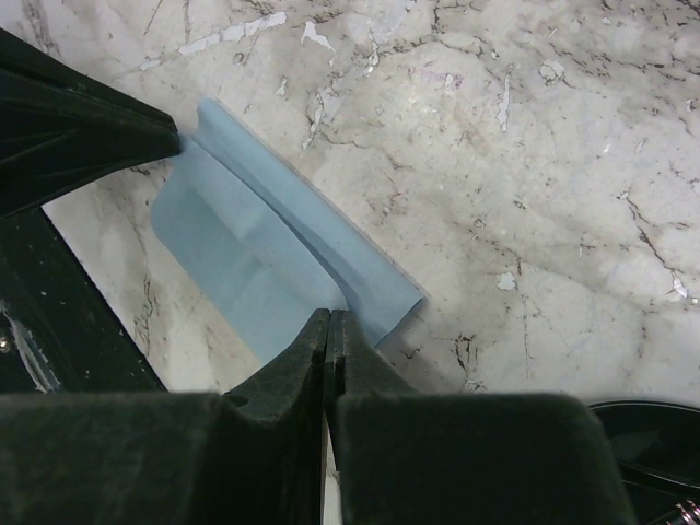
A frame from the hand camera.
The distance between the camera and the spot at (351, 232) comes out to 0.173 meters.
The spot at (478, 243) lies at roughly 0.155 meters from the camera.
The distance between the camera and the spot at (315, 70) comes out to 0.183 meters.
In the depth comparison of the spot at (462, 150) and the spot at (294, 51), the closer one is the spot at (462, 150).
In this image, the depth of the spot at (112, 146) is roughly 0.167 meters.
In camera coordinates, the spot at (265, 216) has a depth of 0.185 meters.
